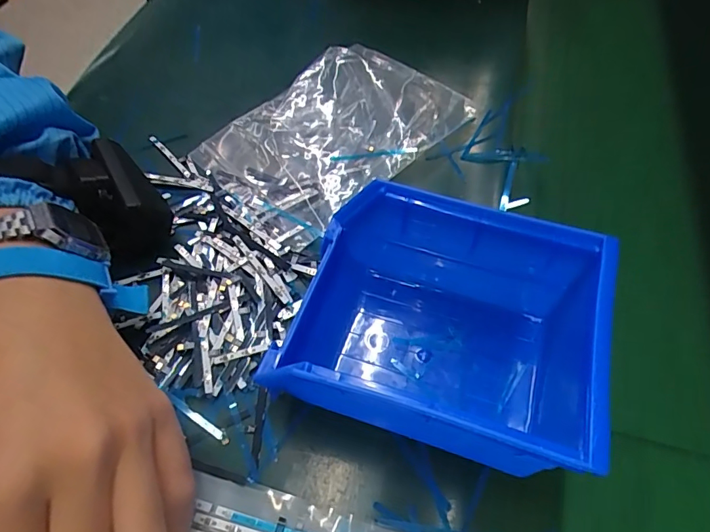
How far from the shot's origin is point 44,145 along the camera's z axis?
0.264 m

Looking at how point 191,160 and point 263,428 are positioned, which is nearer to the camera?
point 263,428

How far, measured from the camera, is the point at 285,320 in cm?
27.1

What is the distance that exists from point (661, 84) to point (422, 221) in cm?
93.9

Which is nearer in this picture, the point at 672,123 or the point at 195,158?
the point at 195,158

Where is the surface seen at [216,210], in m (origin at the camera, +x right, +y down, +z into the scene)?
(-0.094, -0.037, 0.312)

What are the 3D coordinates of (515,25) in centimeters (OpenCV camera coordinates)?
(19.7, -29.5, 56.7)

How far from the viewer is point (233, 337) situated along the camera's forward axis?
258 millimetres

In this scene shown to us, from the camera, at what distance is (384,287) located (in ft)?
0.911

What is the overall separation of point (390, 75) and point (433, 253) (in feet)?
0.658

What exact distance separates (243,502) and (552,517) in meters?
0.148

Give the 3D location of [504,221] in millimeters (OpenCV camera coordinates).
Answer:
(71, -21, 220)

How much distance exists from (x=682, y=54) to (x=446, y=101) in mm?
803

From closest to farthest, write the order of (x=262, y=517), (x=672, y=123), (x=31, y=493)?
(x=31, y=493) < (x=262, y=517) < (x=672, y=123)

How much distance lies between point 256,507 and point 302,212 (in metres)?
0.176

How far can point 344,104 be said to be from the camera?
1.159 feet

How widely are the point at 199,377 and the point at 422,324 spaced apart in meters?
0.126

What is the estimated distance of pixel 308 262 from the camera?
0.289 m

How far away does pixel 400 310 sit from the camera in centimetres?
27.0

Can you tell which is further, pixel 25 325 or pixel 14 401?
pixel 25 325

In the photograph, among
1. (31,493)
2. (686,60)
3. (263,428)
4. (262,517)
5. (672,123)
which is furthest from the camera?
(672,123)

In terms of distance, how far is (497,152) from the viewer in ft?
1.121

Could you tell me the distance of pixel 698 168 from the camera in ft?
2.028
